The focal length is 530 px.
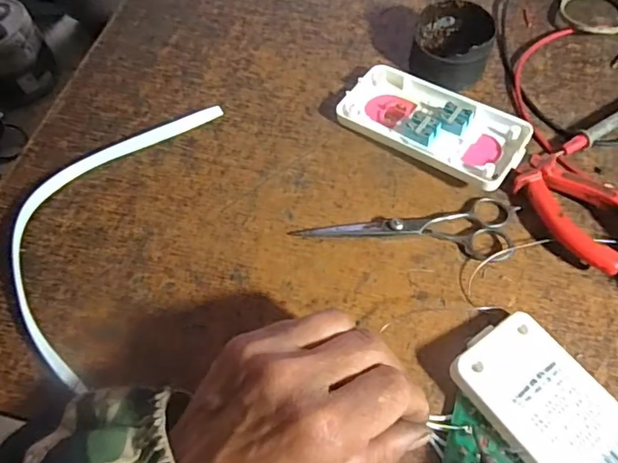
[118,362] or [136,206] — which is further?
[136,206]

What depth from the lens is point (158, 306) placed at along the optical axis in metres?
0.316

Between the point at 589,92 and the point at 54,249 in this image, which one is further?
the point at 589,92

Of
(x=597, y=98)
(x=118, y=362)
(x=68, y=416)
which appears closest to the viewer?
(x=68, y=416)

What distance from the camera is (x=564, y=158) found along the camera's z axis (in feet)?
1.175

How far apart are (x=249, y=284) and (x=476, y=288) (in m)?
0.138

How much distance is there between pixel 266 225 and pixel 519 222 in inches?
6.48

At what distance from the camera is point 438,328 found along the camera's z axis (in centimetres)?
30.6

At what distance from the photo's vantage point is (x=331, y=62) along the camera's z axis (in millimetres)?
413

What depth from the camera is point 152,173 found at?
14.29 inches

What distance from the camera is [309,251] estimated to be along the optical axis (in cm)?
33.2

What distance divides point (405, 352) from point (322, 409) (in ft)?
0.339

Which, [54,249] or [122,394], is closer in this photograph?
[122,394]

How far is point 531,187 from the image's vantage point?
0.335m

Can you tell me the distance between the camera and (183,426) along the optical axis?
242 millimetres

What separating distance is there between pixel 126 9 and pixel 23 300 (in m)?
0.262

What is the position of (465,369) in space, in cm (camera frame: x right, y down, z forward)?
(8.3, 7.3, 27.6)

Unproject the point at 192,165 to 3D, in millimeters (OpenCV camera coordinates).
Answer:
(-80, -46, 367)

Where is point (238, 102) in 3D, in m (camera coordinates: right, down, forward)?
(-0.052, -0.097, 0.394)

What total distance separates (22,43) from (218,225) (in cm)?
126.1

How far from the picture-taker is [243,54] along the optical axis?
418 mm

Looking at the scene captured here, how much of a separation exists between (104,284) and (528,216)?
0.272m

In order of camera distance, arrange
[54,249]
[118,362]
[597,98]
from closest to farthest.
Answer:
[118,362], [54,249], [597,98]
